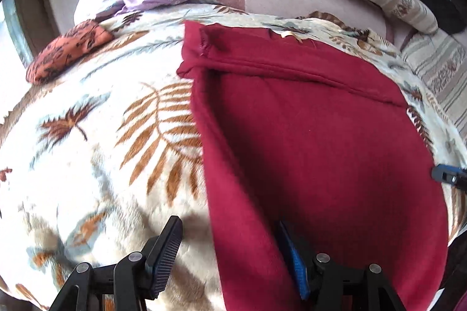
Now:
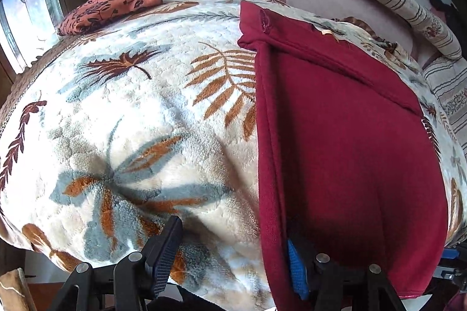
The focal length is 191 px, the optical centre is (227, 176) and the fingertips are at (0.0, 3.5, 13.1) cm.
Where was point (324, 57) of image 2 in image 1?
[278, 67]
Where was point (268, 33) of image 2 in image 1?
[206, 55]
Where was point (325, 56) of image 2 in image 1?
[278, 66]
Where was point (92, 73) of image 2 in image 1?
[44, 136]
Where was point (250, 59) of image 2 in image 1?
[188, 91]
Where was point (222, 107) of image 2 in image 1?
[146, 167]
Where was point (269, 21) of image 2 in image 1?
[207, 41]
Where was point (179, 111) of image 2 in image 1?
[106, 180]
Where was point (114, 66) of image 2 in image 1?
[60, 127]
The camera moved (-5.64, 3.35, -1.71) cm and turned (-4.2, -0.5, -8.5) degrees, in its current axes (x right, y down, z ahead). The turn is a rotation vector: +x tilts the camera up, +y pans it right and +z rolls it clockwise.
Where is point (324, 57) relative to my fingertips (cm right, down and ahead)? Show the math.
In image 1: (278, 67)
Lens distortion: too large to triangulate
Depth ≈ 21.1 cm
Right of the camera ≈ 14.3 cm
Down from the camera ≈ -17.3 cm
Offset = (right, down, depth) − fingertips = (14.3, -17.3, 21.1) − (0.0, 3.5, 13.1) = (14.3, -20.8, 8.0) cm
If I closed now, would that point be between the fingertips? no
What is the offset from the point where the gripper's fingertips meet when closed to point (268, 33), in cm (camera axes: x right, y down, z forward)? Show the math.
In image 1: (206, 55)
Lens distortion: too large to triangulate
Depth ≈ 20.0 cm
Right of the camera ≈ 5.6 cm
Down from the camera ≈ -19.3 cm
Offset = (right, down, depth) − fingertips = (5.6, -19.3, 20.0) − (0.0, 3.5, 13.1) = (5.6, -22.8, 6.9) cm
If I closed now, would that point be between the fingertips? no
